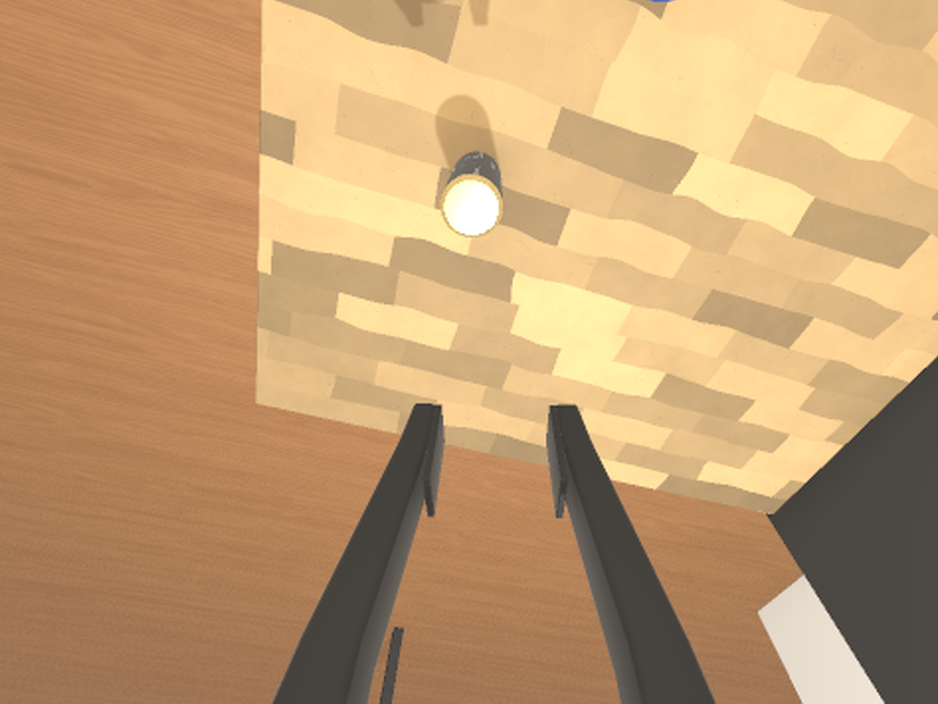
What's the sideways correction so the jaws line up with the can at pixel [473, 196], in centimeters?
Left: 1.9 centimeters.
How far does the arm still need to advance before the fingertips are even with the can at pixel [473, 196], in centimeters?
About 23.4 centimeters.
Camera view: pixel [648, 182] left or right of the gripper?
Right.
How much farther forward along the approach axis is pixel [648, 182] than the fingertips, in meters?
About 0.369 meters.
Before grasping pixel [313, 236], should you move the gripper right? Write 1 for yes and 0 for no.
0
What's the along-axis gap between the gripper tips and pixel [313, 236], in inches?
About 14.4 inches.
